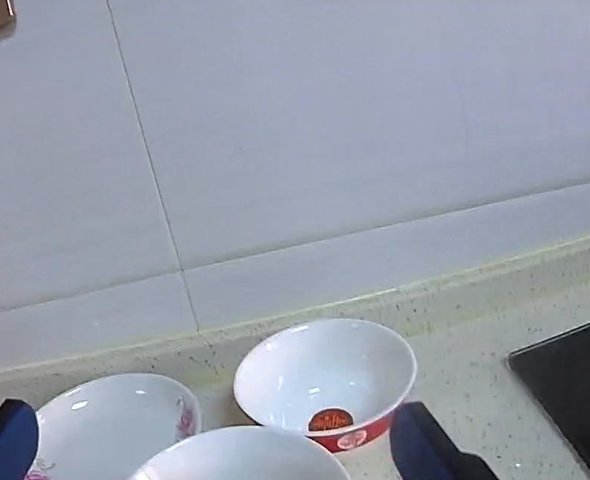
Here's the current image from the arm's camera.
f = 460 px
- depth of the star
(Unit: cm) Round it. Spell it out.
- no star visible
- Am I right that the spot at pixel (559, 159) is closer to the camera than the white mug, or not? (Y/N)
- not in view
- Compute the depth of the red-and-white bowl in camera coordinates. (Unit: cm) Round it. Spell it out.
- thirty-one centimetres
